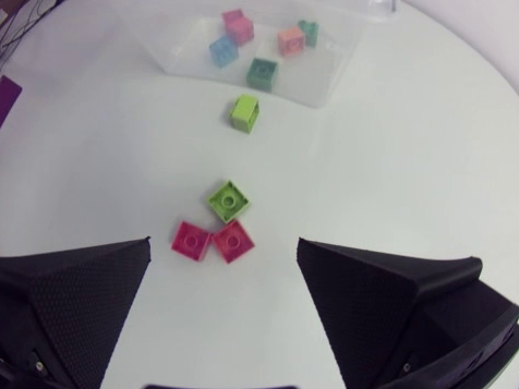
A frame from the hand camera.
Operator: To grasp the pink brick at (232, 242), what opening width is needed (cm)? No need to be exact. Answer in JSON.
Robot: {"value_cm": 3}
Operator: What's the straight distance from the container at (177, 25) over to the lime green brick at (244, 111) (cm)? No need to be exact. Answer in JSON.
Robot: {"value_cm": 12}
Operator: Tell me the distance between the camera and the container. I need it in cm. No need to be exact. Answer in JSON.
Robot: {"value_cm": 21}
